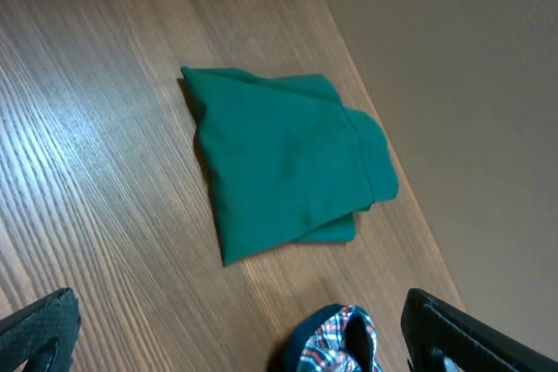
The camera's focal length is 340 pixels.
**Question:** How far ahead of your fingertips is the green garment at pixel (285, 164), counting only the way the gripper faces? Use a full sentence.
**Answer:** Only counting the approach direction, the green garment at pixel (285, 164) is forward of the fingertip plane by 29.8 cm.

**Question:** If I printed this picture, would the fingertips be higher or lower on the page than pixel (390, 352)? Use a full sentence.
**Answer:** In the picture, the fingertips appear higher than pixel (390, 352).

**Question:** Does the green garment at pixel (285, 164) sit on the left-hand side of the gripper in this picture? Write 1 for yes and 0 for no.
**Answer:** 0

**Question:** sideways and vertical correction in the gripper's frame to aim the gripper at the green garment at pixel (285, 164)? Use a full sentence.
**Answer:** The in-plane displacement from the gripper axis to the green garment at pixel (285, 164) amounts to 5.0 cm right and 8.0 cm down.

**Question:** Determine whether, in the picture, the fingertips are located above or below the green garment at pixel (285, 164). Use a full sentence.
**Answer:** The fingertips appear below the green garment at pixel (285, 164) in the picture.

